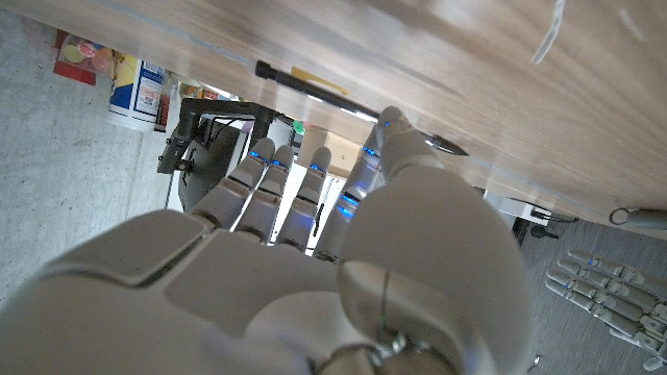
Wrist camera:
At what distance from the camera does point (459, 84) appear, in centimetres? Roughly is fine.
15 centimetres.
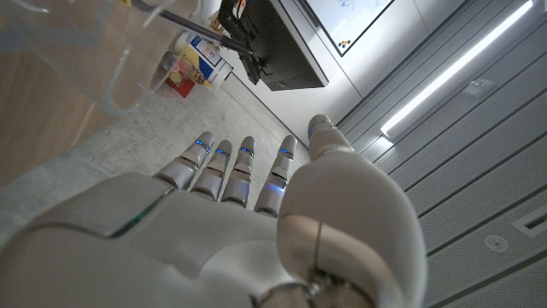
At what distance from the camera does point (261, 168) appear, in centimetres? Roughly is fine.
101 centimetres.
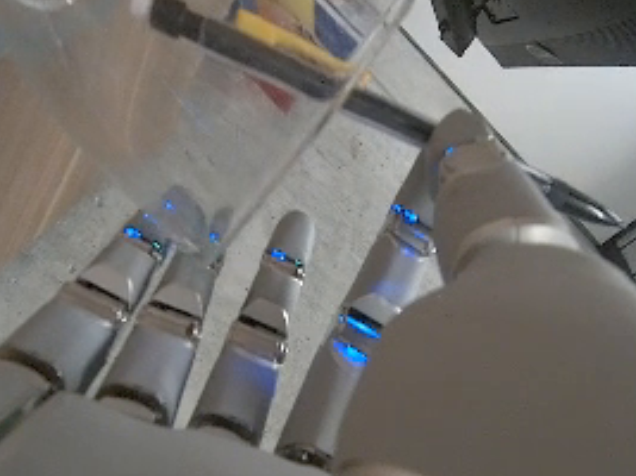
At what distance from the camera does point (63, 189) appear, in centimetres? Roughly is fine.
42 centimetres.
